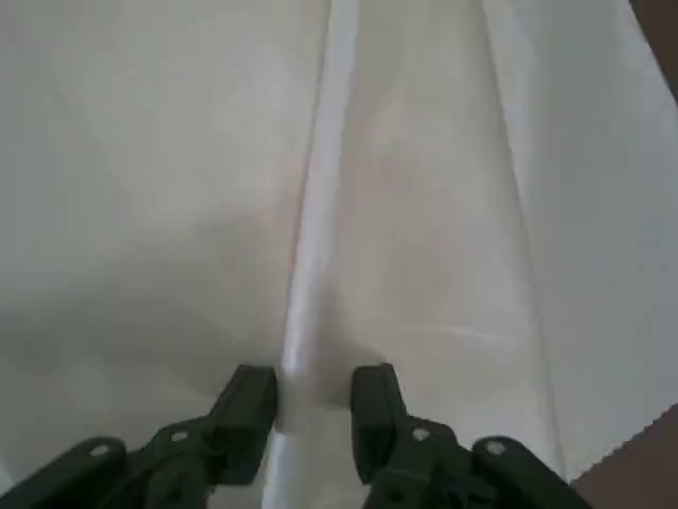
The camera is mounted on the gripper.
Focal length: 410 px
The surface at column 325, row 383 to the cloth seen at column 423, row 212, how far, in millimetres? 84 mm
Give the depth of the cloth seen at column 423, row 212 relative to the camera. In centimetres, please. 17.9 cm
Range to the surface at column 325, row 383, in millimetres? 170 mm
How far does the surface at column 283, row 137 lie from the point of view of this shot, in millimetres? 170 mm
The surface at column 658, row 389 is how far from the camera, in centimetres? 20.9 cm
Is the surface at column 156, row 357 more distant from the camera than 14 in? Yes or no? no
